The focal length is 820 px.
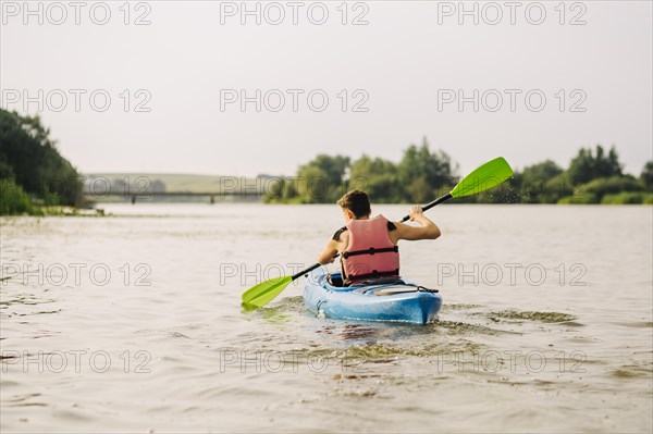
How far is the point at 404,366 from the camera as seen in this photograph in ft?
20.0

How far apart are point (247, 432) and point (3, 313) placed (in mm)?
5498

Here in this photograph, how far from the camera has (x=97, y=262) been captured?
649 inches

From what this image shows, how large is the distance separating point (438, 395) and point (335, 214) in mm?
51946

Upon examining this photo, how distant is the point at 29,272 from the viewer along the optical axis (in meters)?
13.9

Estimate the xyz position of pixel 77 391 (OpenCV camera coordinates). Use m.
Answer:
(-1.65, 1.16, 5.41)

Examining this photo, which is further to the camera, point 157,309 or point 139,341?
point 157,309

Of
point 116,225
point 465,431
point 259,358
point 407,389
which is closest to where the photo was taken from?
point 465,431

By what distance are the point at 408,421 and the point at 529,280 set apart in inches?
363

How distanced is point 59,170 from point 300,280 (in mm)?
33904

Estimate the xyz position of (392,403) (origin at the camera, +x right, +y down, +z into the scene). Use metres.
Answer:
(0.40, 1.14, 5.00)

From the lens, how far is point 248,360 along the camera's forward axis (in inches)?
257

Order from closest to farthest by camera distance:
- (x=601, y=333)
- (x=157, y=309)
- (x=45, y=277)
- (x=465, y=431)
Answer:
1. (x=465, y=431)
2. (x=601, y=333)
3. (x=157, y=309)
4. (x=45, y=277)

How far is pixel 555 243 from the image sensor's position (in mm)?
23109

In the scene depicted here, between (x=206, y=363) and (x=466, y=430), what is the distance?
2.57 metres

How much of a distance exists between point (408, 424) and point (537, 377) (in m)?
1.54

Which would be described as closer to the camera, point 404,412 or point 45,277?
point 404,412

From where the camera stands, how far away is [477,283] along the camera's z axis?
12867 mm

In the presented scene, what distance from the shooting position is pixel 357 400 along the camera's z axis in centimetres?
508

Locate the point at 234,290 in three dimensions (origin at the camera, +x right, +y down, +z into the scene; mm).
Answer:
(-1361, 1095, 12078)

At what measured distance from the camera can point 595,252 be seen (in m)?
19.1

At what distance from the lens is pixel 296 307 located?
34.1ft

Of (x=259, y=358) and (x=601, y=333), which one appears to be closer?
(x=259, y=358)
